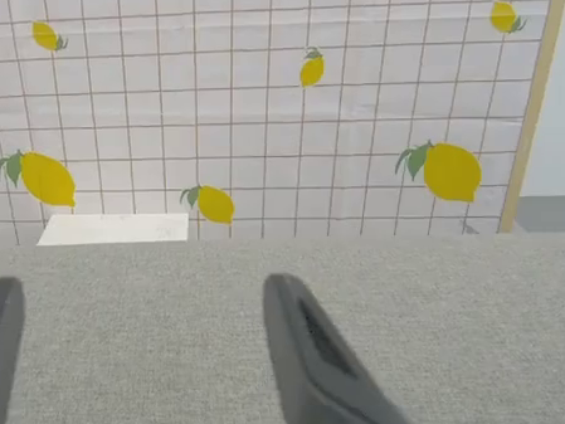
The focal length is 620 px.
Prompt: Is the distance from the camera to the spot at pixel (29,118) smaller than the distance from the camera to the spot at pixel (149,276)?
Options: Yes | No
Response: No

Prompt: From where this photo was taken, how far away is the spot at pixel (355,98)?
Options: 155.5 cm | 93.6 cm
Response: 93.6 cm

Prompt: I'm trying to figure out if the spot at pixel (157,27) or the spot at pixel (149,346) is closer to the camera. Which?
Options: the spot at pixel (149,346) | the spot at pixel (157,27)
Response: the spot at pixel (149,346)

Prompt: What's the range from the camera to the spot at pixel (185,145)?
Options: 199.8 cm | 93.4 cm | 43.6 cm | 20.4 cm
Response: 93.4 cm

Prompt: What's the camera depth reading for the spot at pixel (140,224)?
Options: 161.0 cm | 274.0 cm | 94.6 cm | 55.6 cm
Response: 94.6 cm

